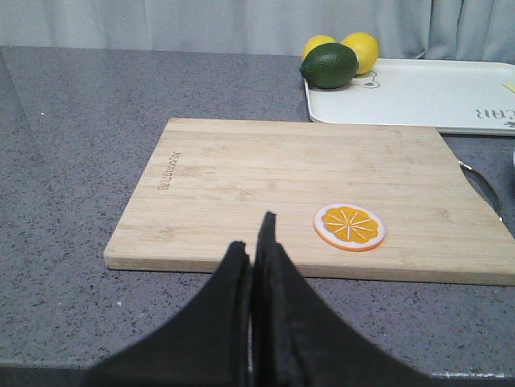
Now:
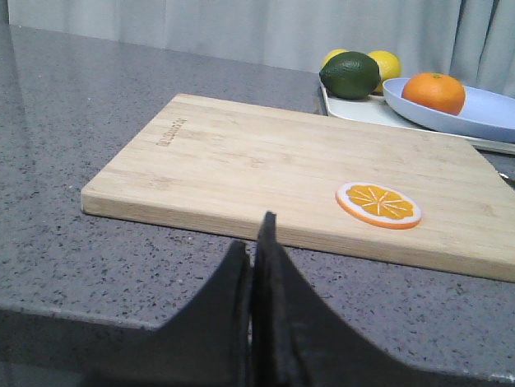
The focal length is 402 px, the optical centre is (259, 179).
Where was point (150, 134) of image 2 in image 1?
[151, 177]
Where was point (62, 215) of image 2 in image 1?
[92, 273]
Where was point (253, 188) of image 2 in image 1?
[243, 226]
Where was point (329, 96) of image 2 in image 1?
[311, 89]
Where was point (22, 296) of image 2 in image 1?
[77, 355]
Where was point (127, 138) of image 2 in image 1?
[131, 178]
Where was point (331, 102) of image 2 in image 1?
[312, 98]
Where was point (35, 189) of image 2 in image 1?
[65, 250]
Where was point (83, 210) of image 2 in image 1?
[107, 266]
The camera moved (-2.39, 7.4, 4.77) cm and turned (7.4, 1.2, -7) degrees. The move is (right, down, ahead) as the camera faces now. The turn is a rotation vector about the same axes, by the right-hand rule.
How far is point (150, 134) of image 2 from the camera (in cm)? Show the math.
In image 1: (151, 177)
Lens distortion: small
With the camera's turn undone = (151, 177) rotated by (-7.4, -1.2, 7) degrees = (139, 215)
Disparity in y = 215 - 134 = 81 px
Pixels from centre = 215 - 179 = 36 px
Depth = (focal length * move down - pixels from centre * move ahead) / disparity = (402 * 7.4 - 36 * 4.77) / 81 = (2974.8 - 171.72) / 81 = 2803.08 / 81 = 34.6 cm
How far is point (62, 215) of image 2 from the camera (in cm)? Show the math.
In image 1: (92, 273)
Lens distortion: small
With the camera's turn undone = (92, 273) rotated by (-7.4, -1.2, 7) degrees = (62, 308)
Disparity in y = 308 - 215 = 93 px
Pixels from centre = 308 - 179 = 129 px
Depth = (focal length * move down - pixels from centre * move ahead) / disparity = (402 * 7.4 - 129 * 4.77) / 93 = (2974.8 - 615.33) / 93 = 2359.47 / 93 = 25.4 cm
